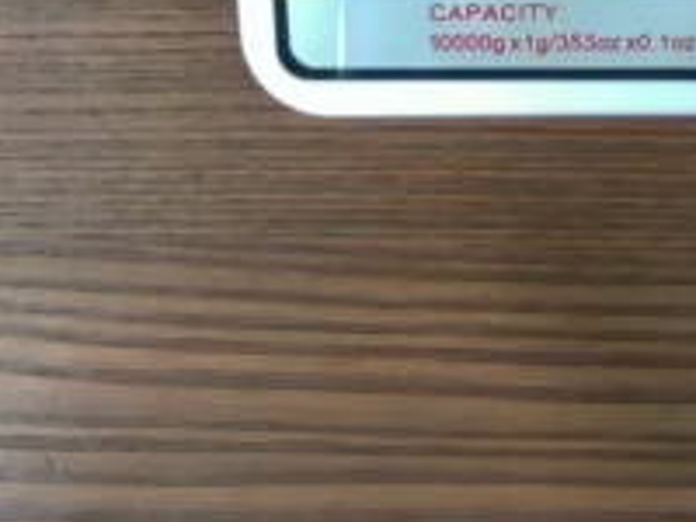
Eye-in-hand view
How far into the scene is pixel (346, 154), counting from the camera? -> ~19.2 cm.
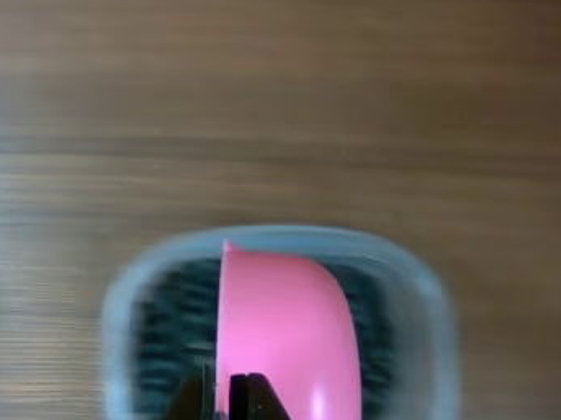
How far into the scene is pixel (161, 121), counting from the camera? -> ~32.9 cm.
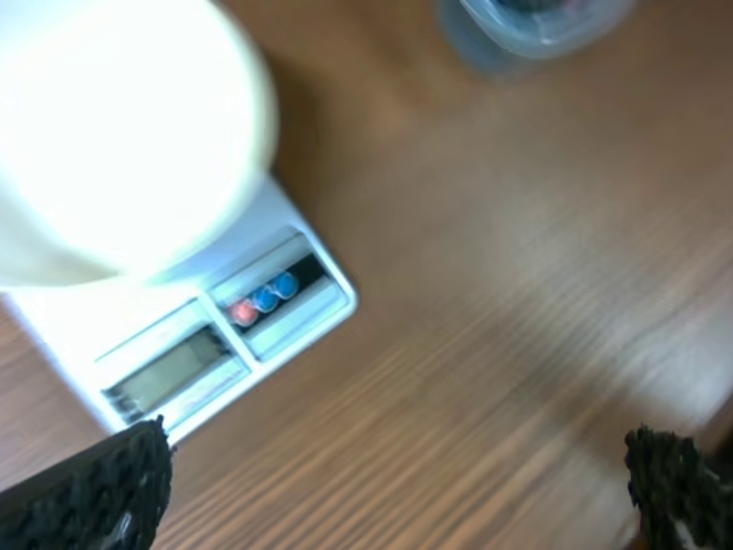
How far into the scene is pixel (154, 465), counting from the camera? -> ~9.3 cm.
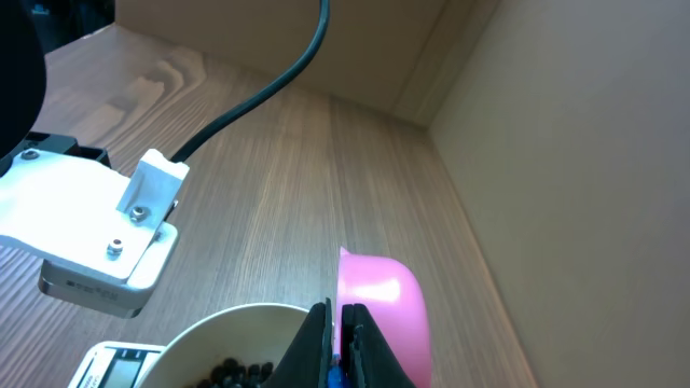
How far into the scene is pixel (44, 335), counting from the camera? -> ~28.9 cm.
